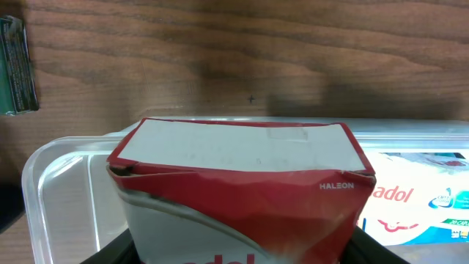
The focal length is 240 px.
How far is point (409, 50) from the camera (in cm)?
19.1
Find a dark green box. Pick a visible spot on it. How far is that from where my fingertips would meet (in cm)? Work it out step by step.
Where the fingertips would meet: at (234, 216), depth ≈ 9.5 cm
Dark green box: at (18, 98), depth ≈ 15.7 cm
Ahead = object depth - fingertip depth = 15.7 - 9.5 = 6.2 cm
Right of the fingertips ≈ -14.4 cm
Down from the fingertips ≈ -5.6 cm
Distance = sqrt(ahead^2 + right^2 + down^2) = sqrt(6.2^2 + (-14.4)^2 + (-5.6)^2) = 16.6 cm
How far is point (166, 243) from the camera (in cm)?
6.1
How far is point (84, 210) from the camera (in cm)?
20.3
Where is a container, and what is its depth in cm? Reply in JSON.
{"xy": [77, 222], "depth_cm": 20.6}
